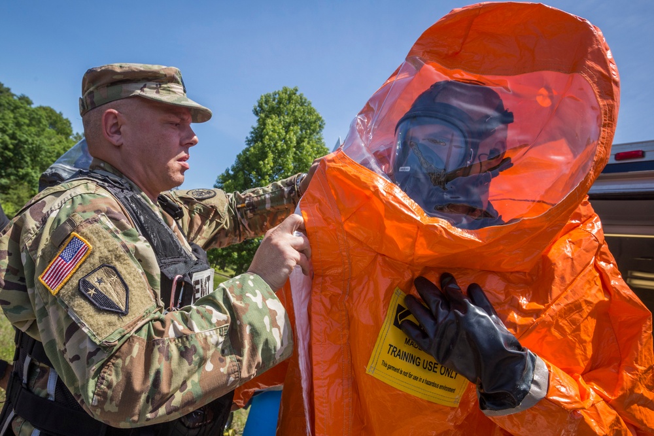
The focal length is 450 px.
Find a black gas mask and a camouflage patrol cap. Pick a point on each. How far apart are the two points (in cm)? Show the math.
Black gas mask: at (452, 151), depth: about 86.7 cm
Camouflage patrol cap: at (137, 85), depth: about 91.5 cm
Gap in the image plane: about 64.5 cm
Depth gap = 91.5 - 86.7 = 4.8 cm
Total distance = sqrt(gap in the image plane^2 + depth gap^2) = sqrt(64.5^2 + 4.8^2) = 64.7 cm
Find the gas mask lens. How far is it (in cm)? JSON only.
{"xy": [430, 148], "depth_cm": 86.4}
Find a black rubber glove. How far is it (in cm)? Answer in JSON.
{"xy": [470, 340], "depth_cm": 66.6}
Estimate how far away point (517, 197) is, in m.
0.970
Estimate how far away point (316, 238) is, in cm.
76.0
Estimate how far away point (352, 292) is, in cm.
76.9
